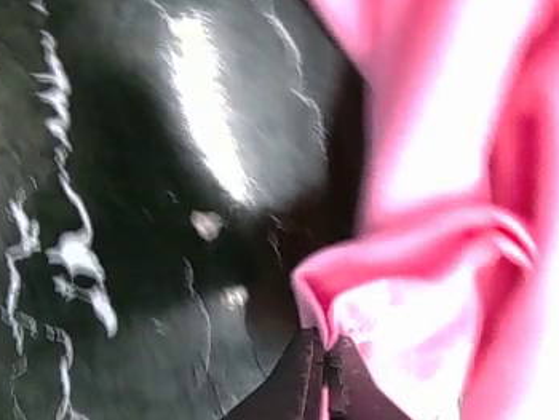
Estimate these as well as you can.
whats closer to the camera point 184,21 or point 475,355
Point 184,21

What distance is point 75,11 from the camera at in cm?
13.5 cm

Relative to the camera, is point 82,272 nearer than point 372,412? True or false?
False

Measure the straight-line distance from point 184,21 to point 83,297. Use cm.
6.9 cm

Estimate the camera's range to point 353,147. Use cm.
16.2 cm

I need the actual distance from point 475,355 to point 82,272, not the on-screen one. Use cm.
10.5 cm

